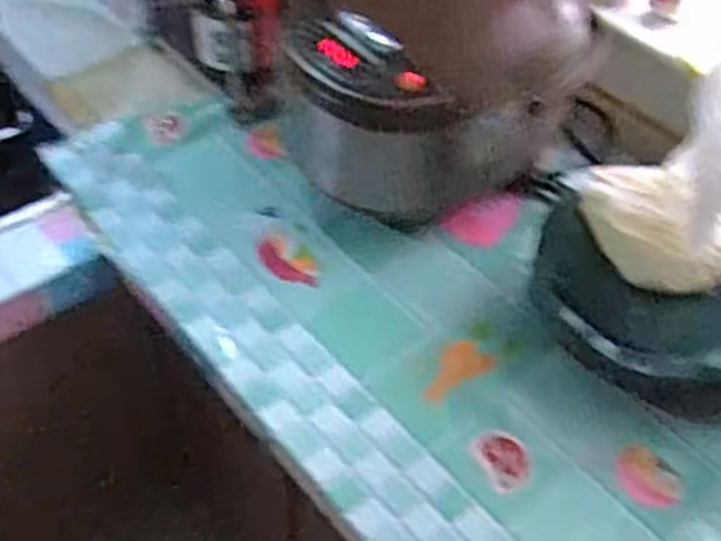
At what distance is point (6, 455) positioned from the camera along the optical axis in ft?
4.52

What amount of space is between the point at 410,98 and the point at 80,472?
2.995ft

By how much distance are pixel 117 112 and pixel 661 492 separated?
0.81 m

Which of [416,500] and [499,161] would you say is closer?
[416,500]

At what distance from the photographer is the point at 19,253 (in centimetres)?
95.7

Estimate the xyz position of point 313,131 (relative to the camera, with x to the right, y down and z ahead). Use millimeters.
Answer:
(-50, -149, 902)

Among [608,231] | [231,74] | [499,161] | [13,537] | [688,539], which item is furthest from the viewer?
[13,537]

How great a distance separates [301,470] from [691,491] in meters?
0.36

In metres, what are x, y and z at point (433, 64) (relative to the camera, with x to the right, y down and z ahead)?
(0.088, -0.250, 1.019)

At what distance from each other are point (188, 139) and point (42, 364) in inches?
21.23

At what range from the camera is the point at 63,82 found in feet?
3.79

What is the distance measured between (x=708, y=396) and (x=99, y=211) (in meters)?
0.70

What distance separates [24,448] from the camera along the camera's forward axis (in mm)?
1388

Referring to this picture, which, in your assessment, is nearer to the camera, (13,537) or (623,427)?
(623,427)

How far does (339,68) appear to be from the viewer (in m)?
0.84

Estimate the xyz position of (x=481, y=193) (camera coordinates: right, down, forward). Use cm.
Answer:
(14.2, -9.0, 97.9)

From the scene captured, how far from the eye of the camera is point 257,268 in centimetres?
94.5

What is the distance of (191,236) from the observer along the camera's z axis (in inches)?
38.17

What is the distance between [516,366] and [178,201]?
443 millimetres

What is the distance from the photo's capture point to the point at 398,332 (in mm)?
894

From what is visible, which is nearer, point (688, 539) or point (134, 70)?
point (688, 539)

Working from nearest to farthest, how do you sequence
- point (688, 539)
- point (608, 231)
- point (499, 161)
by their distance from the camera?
point (688, 539) < point (608, 231) < point (499, 161)

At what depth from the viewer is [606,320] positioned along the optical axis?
87.5 centimetres
